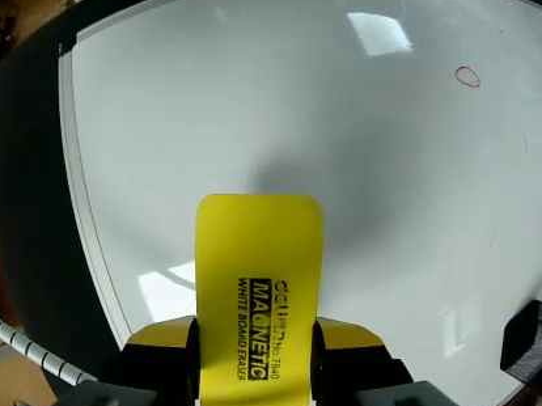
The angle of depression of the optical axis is 86 degrees.
